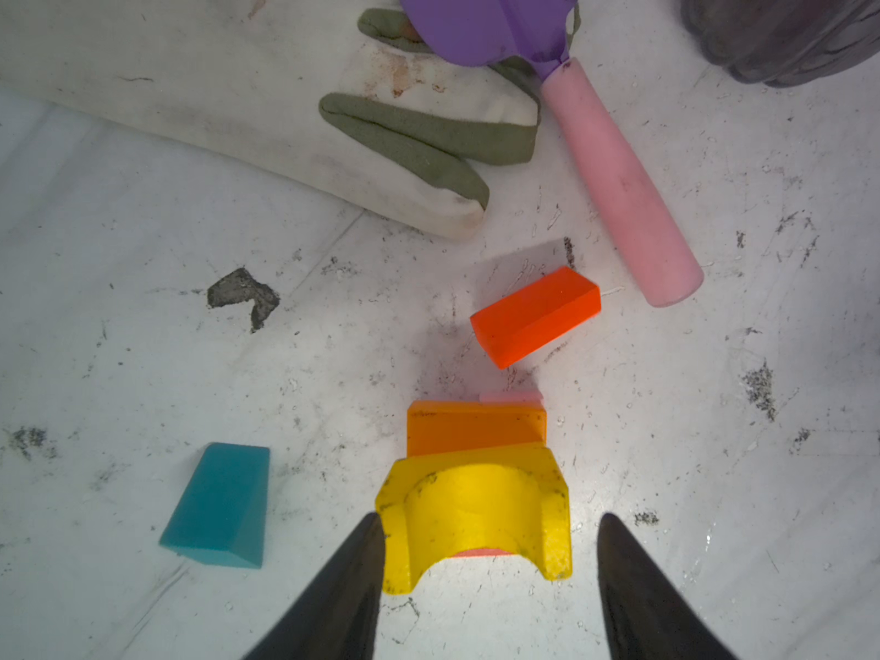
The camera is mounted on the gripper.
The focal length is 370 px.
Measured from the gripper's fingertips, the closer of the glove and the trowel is the trowel.
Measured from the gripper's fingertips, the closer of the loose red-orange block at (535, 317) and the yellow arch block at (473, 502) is the yellow arch block.
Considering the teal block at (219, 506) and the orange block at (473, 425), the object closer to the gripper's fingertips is the orange block.
